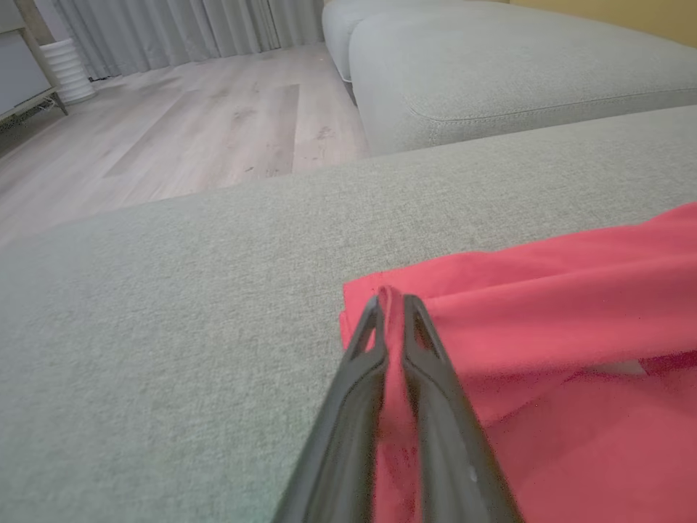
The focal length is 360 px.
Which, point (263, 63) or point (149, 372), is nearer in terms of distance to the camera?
point (149, 372)

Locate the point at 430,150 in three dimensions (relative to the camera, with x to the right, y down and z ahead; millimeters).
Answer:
(69, -93, 295)

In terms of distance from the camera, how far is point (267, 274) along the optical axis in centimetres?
19.2

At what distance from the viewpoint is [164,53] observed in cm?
307.6

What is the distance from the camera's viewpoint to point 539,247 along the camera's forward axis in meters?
0.141

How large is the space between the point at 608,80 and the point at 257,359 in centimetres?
57.0

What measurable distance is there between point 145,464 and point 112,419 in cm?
2.9

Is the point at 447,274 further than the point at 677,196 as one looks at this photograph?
No

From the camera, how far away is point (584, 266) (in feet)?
0.418

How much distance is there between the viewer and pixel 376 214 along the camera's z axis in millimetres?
218

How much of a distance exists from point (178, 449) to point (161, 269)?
121 mm

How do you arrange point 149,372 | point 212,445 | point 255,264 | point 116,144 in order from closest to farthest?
point 212,445, point 149,372, point 255,264, point 116,144

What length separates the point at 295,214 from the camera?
0.790ft

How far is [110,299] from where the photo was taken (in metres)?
0.206

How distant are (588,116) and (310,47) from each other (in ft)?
9.825

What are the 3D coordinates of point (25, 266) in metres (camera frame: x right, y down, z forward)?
(-0.225, 0.004, 0.267)

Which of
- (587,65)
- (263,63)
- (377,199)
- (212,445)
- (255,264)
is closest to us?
(212,445)

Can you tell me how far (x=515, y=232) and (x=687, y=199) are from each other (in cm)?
10.0

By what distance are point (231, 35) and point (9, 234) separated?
8.331 feet

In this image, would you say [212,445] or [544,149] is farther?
[544,149]

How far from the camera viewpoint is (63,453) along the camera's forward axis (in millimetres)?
137

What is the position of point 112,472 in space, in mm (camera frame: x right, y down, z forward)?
(-82, 74, 127)

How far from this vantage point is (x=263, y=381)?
14.1 centimetres
